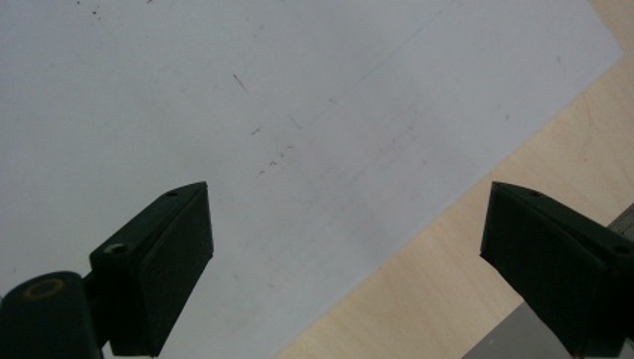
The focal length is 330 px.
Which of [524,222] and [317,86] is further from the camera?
[317,86]

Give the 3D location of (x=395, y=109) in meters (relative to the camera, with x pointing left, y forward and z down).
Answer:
(-0.062, 0.257, -0.055)

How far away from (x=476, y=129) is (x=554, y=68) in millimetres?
84

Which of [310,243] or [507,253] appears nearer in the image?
[507,253]

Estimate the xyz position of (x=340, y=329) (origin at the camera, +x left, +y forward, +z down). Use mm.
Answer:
(-19, 265, 123)

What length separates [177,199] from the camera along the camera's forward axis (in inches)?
3.17

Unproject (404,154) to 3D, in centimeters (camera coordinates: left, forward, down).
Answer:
(-7.0, 25.7, -1.9)

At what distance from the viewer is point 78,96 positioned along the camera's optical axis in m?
0.242

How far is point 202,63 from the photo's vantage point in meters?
0.247

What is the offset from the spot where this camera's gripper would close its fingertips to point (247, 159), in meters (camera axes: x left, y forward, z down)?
(0.062, 0.138, -0.022)

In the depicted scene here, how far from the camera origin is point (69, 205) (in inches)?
9.53

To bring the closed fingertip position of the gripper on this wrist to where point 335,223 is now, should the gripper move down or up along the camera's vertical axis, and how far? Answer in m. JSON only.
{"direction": "down", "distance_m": 0.028}

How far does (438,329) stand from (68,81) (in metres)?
0.352

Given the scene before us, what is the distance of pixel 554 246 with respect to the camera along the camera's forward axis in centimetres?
6.8

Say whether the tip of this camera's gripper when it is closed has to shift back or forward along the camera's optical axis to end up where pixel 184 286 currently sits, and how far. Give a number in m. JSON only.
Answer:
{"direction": "back", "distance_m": 0.033}

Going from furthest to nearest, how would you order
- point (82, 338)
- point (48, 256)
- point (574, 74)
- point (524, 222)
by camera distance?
point (574, 74) > point (48, 256) > point (524, 222) > point (82, 338)

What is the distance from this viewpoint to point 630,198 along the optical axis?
284 mm

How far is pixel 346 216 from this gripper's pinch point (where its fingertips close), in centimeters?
14.5

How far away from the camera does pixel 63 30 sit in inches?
9.46

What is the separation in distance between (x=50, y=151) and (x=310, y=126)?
0.641 feet

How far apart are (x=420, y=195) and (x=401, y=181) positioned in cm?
1.9

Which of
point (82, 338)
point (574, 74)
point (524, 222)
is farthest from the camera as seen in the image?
point (574, 74)

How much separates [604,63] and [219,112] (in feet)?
1.041

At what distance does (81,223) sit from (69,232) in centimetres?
1.1

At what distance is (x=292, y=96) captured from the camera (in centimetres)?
25.2

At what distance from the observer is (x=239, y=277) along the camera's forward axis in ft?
0.823
